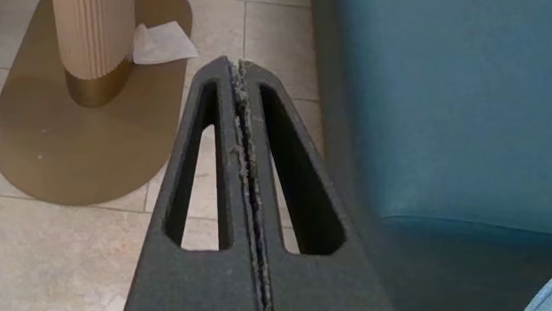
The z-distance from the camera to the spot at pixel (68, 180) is 1052 millimeters.
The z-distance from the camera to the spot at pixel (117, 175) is 1078 millimeters.
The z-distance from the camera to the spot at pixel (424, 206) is 655 millimeters.
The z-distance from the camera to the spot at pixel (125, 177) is 1079 millimeters.
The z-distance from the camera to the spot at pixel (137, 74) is 1226 millimeters.
